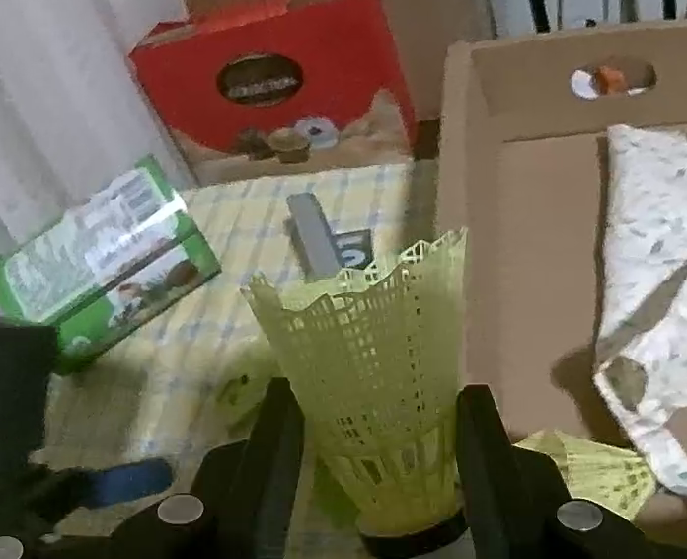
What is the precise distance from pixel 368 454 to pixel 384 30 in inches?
26.26

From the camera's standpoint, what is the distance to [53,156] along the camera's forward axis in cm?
59.9

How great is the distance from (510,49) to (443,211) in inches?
7.05

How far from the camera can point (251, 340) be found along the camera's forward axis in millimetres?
397

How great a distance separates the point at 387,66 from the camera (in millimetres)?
685

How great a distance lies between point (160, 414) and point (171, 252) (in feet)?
0.35

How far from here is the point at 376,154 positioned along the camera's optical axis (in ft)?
2.56

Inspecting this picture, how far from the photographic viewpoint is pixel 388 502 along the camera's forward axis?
11.6 centimetres

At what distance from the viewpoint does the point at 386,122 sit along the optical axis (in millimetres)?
742

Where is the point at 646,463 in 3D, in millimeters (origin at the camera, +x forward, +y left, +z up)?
(228, -127, -80)

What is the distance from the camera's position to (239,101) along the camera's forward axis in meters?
0.75

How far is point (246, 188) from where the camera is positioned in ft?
1.70

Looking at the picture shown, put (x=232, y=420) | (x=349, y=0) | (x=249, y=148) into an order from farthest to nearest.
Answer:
1. (x=249, y=148)
2. (x=349, y=0)
3. (x=232, y=420)

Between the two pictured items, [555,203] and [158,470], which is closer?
[158,470]

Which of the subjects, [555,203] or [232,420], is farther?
[555,203]

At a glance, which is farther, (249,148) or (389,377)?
(249,148)

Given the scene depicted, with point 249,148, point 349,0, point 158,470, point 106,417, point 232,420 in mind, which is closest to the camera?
point 158,470

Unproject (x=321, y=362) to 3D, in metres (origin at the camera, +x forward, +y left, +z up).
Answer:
(0.103, 0.004, -0.014)

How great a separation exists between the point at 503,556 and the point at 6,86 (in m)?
0.62

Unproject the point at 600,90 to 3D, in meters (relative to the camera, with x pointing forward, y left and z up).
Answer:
(0.402, -0.188, 0.137)

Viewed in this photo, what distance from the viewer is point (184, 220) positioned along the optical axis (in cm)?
38.9

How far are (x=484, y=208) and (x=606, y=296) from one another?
3.42 inches

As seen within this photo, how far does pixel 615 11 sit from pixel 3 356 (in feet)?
3.79
